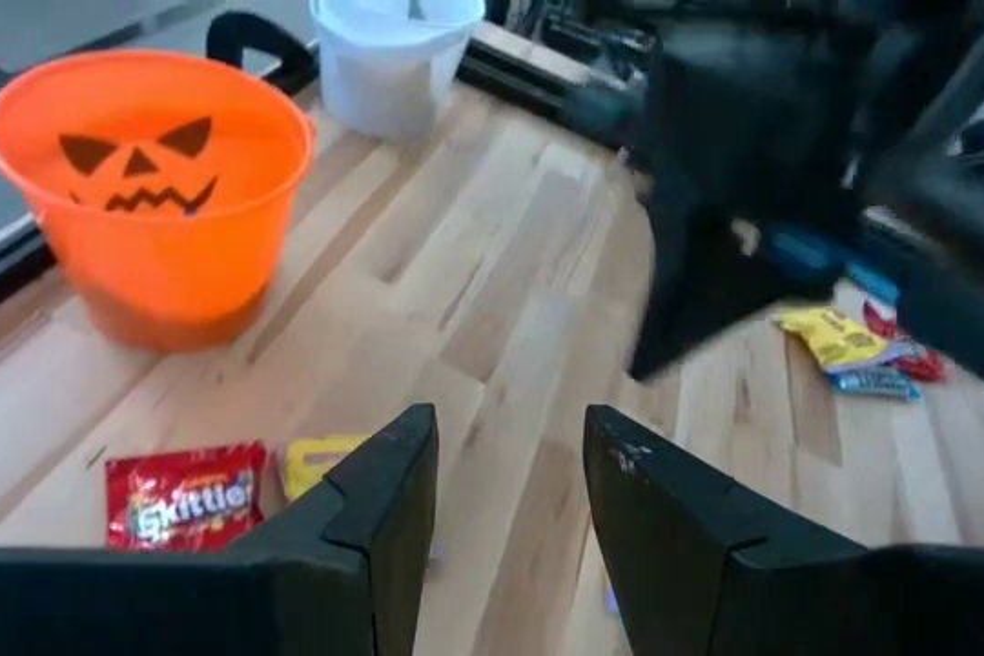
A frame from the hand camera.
Estimate the straight-line distance from the gripper tips to the orange bucket at pixel 150,146. No need to be exact. Tell me briefly.
Answer: My estimate: 353 millimeters.
To center the red candy packet at pixel 181,494 on the gripper's axis, what sideways and vertical motion is required? No need to be exact. Tell me briefly.
Answer: Correction is 149 millimeters to the left and 117 millimeters down.
Checking: how far is the red candy packet at pixel 181,494 from my camera right now? No need to be exact. Tell me briefly.
Answer: The depth is 287 millimeters.
